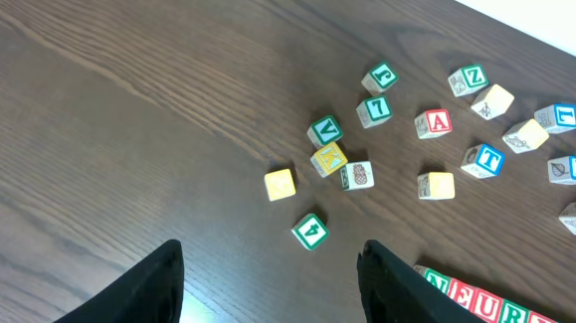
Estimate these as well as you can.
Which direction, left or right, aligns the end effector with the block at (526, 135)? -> right
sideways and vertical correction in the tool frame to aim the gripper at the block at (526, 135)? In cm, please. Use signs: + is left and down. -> -32.3, 9.4
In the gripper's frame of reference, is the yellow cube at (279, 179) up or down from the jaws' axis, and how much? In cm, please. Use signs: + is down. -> 12.8
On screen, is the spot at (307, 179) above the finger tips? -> yes
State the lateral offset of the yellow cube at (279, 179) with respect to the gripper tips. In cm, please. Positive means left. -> -1.2
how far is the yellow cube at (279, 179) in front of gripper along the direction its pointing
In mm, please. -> 246
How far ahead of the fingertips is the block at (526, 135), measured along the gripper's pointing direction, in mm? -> 295
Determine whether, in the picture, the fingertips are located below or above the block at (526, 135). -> below
